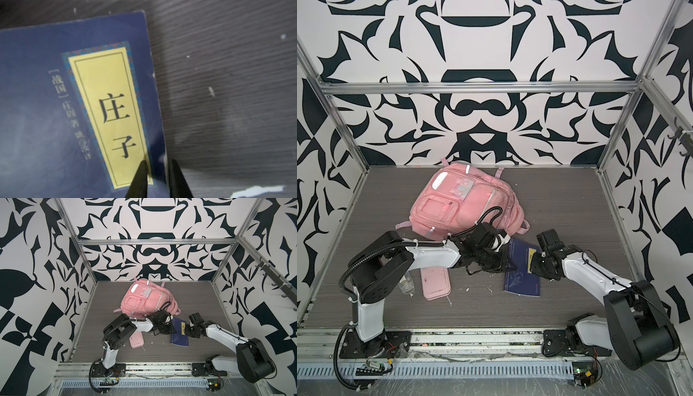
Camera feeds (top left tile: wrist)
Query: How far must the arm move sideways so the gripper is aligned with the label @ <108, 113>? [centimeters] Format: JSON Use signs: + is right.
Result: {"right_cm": -3.0}
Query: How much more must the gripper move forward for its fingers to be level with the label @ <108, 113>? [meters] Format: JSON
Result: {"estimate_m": 0.005}
